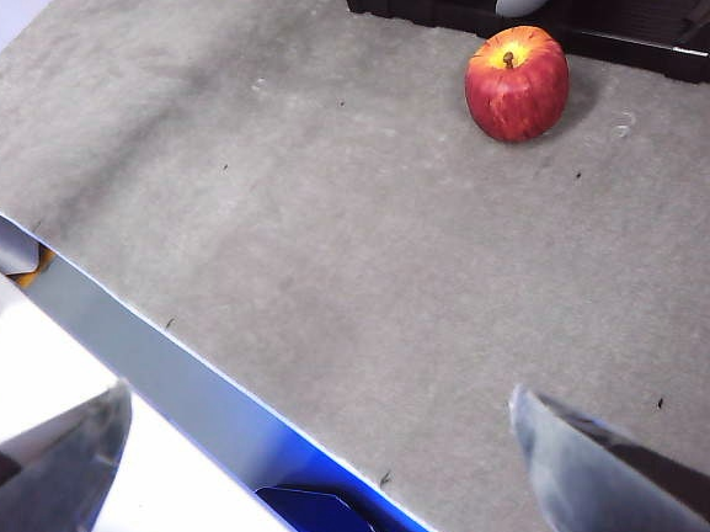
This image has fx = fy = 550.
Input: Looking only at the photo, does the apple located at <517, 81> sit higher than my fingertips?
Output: Yes.
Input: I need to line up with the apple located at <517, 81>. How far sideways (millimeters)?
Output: 127 millimeters to the right.
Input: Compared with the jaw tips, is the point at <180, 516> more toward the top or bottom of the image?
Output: Bottom.
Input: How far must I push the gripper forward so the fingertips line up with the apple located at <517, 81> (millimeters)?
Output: 278 millimeters.
